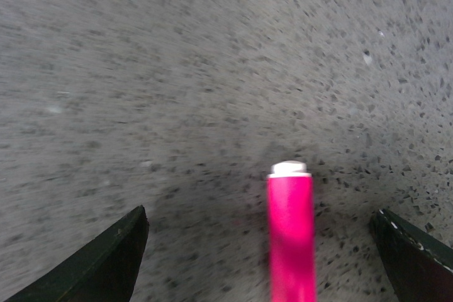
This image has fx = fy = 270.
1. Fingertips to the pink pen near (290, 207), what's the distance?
1.4 cm
